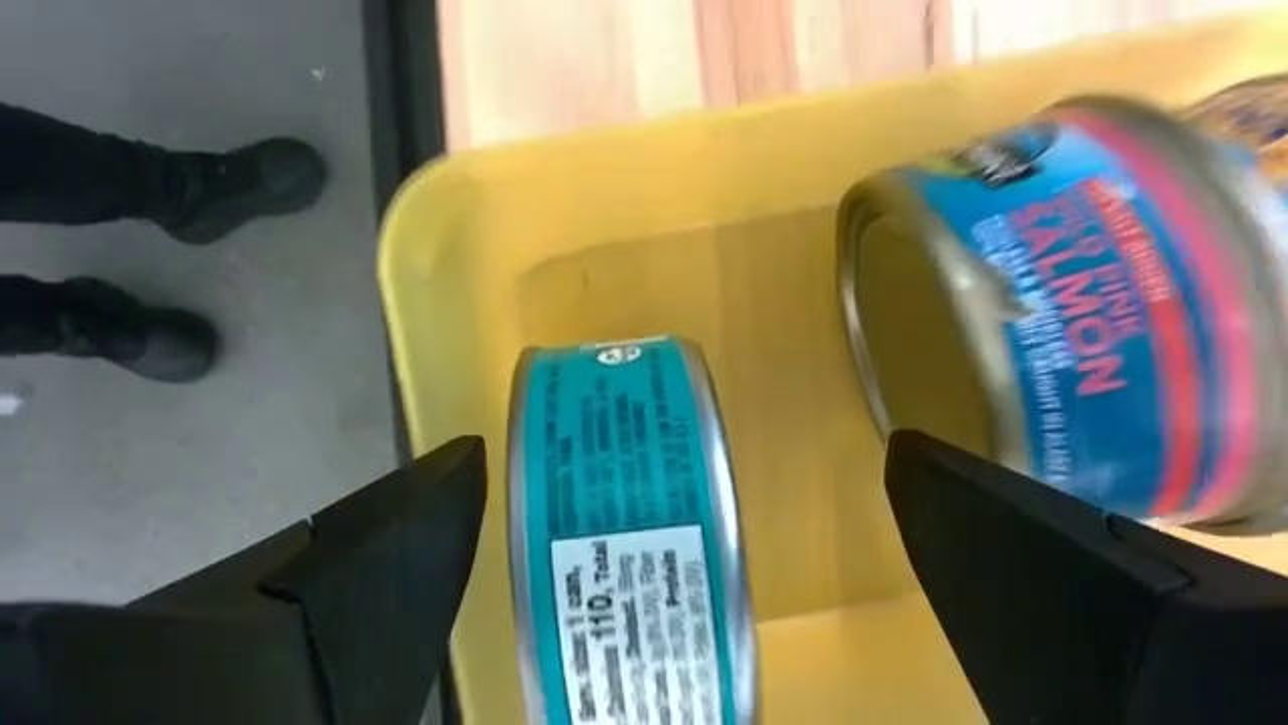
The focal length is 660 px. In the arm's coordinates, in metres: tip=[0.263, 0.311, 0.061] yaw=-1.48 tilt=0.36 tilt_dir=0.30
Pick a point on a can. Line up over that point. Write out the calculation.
Can: at (628, 564)
Going straight down, the gripper lands at: (704, 471)
Offset right in the picture ≈ -0.011 m
Offset up in the picture ≈ -0.010 m
Picture right, in the arm's axes = (cos(yaw), sin(yaw)) = (cos(-1.48), sin(-1.48)) = (0.091, -0.996)
Picture up, in the arm's axes = (-sin(yaw), cos(yaw)) = (0.996, 0.091)
Move = offset right × picture right + offset up × picture up = -0.011 × (0.091, -0.996) + (-0.010) × (0.996, 0.091) = (-0.011, 0.010) m
Target = tip + move = (0.263, 0.311) + (-0.011, 0.010) = (0.252, 0.321) m
Length of the move = √((-0.011)² + 0.010²) = 0.015 m
Already lined up (within 0.02 m)? 0.015 < 0.02, so yes
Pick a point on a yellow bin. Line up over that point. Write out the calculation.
Yellow bin: at (640, 230)
Going straight down, the gripper lands at: (704, 471)
Offset right in the picture ≈ -0.015 m
Offset up in the picture ≈ 0.052 m
Picture right, in the arm's axes = (cos(yaw), sin(yaw)) = (cos(-1.48), sin(-1.48)) = (0.091, -0.996)
Picture up, in the arm's axes = (-sin(yaw), cos(yaw)) = (0.996, 0.091)
Move = offset right × picture right + offset up × picture up = -0.015 × (0.091, -0.996) + 0.052 × (0.996, 0.091) = (0.050, 0.020) m
Target = tip + move = (0.263, 0.311) + (0.050, 0.020) = (0.313, 0.331) m
Length of the move = √(0.050² + 0.020²) = 0.054 m
Already lined up (within 0.02 m)? 0.054 ≥ 0.02, so no
